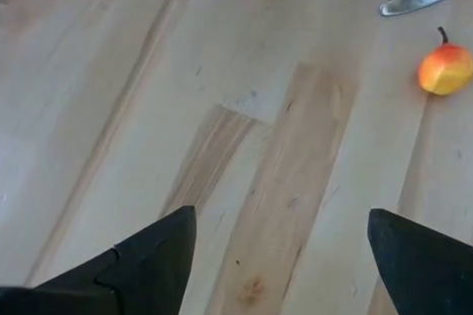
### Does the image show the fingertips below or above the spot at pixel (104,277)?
Above.

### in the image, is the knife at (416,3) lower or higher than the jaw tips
Higher.

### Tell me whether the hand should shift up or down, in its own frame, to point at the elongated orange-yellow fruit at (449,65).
up

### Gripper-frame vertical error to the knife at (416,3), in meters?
up 0.084

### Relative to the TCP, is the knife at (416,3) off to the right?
Yep.

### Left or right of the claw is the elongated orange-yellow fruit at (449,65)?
right

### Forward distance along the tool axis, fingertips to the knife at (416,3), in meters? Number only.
0.155

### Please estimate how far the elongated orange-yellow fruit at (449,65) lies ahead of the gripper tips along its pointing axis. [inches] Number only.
3.9

